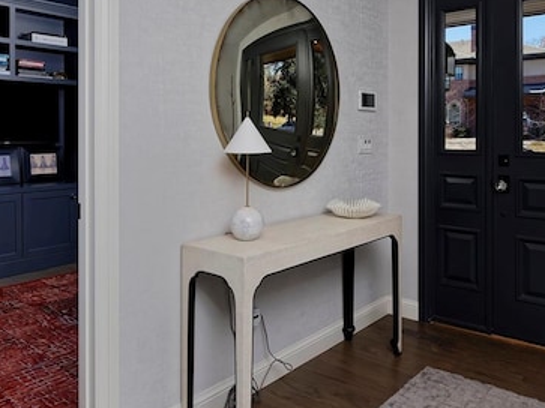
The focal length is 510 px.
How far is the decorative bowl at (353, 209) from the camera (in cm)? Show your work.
Opposite edges: (325, 209), (381, 207)
True size ≈ 31.0 cm
Size in the image = √((381 - 325)² + (209 - 207)²) = 56 px
Depth = focal length · true size / size in the image = 510 · 31.0 / 56 = 282.3 cm
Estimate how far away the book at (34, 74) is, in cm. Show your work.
Opposite edges: (16, 73), (52, 76)
True size ≈ 33.3 cm
Size in the image = √((52 - 16)² + (76 - 73)²) = 36 px
Depth = focal length · true size / size in the image = 510 · 33.3 / 36 = 471.8 cm
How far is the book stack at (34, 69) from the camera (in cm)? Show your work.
Opposite edges: (16, 72), (51, 74)
True size ≈ 32.1 cm
Size in the image = √((51 - 16)² + (74 - 72)²) = 35 px
Depth = focal length · true size / size in the image = 510 · 32.1 / 35 = 467.7 cm
